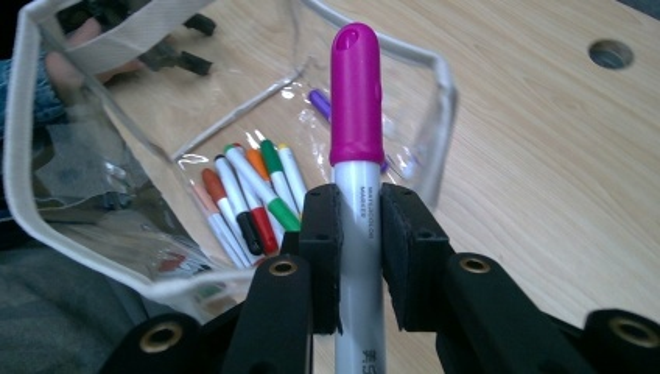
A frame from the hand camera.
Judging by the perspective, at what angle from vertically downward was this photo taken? 25°
